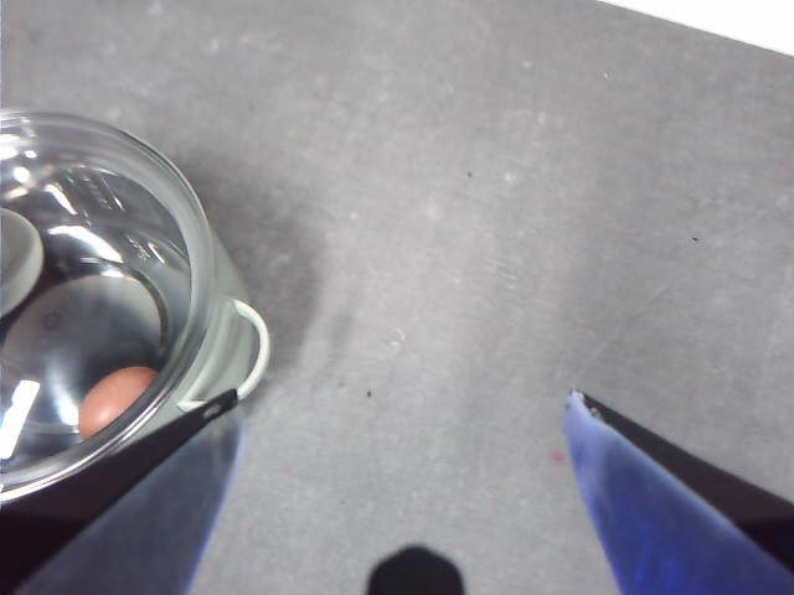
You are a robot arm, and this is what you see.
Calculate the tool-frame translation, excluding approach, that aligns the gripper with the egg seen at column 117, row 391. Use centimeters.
18.9 cm to the left; 11.9 cm down
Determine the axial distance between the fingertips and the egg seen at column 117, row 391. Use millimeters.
approx. 205 mm
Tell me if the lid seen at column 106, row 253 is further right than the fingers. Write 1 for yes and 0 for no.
0
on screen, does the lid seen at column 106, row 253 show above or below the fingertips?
above
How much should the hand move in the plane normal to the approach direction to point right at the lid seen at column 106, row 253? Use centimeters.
23.5 cm to the left; 5.6 cm down
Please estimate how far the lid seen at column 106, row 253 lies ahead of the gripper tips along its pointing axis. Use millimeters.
approx. 308 mm
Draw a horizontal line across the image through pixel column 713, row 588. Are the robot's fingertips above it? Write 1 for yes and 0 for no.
1
